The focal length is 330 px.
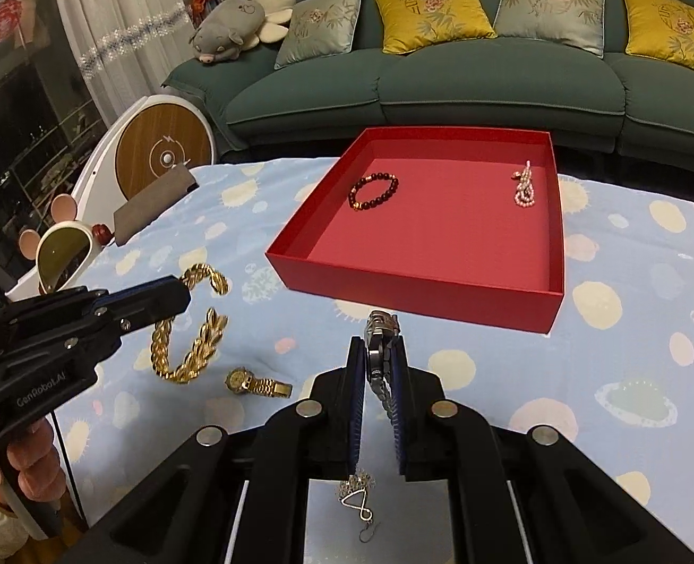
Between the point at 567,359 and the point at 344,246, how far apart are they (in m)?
0.234

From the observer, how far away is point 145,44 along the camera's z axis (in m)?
1.061

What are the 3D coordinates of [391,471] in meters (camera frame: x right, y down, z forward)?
(0.026, 0.123, 0.185)

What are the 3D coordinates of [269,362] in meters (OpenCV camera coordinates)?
(-0.067, 0.069, 0.269)

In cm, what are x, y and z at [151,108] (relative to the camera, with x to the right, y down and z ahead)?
(-75.7, -62.8, 94.4)

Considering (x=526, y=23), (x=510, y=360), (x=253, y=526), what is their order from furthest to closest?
1. (x=526, y=23)
2. (x=510, y=360)
3. (x=253, y=526)

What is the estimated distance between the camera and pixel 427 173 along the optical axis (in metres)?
0.379

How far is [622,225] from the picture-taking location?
0.782 feet

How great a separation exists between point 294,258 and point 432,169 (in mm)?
224

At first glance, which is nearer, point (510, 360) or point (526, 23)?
point (510, 360)

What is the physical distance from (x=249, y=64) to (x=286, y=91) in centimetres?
43.1

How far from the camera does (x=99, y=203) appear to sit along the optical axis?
2.919ft

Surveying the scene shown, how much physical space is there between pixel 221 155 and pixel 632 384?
165.3cm

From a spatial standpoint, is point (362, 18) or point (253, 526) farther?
point (362, 18)

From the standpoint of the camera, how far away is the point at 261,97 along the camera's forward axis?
1066mm

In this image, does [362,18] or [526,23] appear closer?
[526,23]

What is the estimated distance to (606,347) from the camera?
0.182 m

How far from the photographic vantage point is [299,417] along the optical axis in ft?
0.250

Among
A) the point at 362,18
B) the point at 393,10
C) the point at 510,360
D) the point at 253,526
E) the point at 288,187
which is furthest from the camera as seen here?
the point at 362,18

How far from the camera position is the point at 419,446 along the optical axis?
0.231ft

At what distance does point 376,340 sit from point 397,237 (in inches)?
8.89

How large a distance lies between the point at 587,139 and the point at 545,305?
0.795m

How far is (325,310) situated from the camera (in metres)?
0.289
